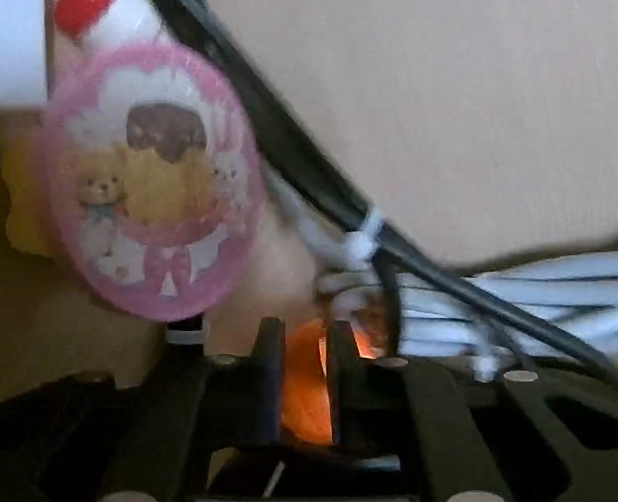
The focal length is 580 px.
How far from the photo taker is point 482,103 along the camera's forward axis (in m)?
0.18

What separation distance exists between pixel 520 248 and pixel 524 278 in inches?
0.56

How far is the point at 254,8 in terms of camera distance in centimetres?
18.6

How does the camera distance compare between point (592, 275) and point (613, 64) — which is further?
point (592, 275)

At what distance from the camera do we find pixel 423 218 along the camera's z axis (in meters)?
0.23

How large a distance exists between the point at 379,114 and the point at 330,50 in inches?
1.15

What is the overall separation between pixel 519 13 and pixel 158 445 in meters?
0.15

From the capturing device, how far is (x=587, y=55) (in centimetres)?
15.7

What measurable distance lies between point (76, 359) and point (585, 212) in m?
0.18

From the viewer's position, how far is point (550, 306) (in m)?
0.21

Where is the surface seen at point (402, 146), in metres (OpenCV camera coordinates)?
(0.034, -0.038, 0.209)

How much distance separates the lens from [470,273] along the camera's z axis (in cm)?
24.3

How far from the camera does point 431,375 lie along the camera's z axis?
9.0 centimetres

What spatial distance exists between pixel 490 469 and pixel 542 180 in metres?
0.16

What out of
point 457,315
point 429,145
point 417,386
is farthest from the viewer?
point 457,315

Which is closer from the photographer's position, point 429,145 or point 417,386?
point 417,386

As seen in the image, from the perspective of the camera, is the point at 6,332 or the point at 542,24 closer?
the point at 6,332

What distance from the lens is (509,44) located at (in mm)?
165

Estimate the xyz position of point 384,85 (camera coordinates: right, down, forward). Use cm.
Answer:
(2.6, -5.6, 19.2)

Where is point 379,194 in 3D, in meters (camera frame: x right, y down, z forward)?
(0.027, -0.022, 0.230)

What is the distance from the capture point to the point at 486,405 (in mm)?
82

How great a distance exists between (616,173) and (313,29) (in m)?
0.12

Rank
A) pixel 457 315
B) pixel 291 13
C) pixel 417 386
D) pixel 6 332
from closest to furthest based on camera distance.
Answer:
1. pixel 417 386
2. pixel 6 332
3. pixel 291 13
4. pixel 457 315
